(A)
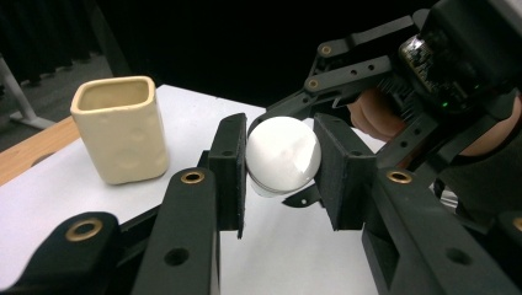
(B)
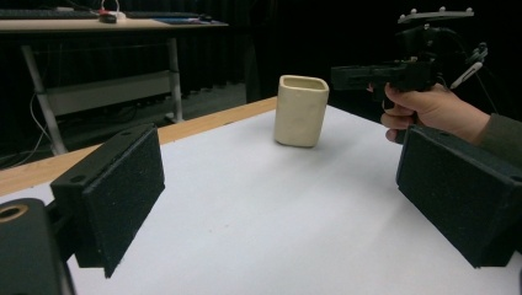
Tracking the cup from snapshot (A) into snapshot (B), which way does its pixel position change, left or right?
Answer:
right
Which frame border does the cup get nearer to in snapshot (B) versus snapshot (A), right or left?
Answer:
right
